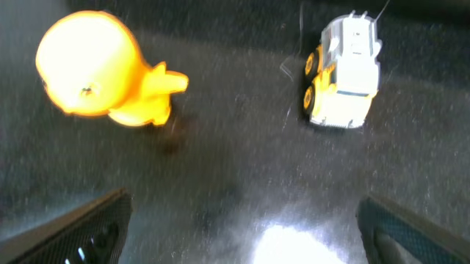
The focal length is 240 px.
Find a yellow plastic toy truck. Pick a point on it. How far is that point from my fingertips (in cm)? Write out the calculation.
Where the fingertips would meet: pixel (230, 220), depth: about 9.6 cm
Yellow plastic toy truck: pixel (341, 65), depth: about 22.6 cm
Forward = object depth - fingertip depth = 22.6 - 9.6 = 13.0 cm
Right of the fingertips: about 10.7 cm
Down from the fingertips: about -10.0 cm
Straight-line distance = sqrt(forward^2 + right^2 + down^2) = sqrt(13.0^2 + 10.7^2 + (-10.0)^2) = 19.6 cm
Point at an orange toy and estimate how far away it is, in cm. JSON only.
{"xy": [101, 81], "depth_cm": 15.6}
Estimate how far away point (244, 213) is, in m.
0.254
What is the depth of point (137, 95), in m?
0.193
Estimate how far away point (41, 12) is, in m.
0.327
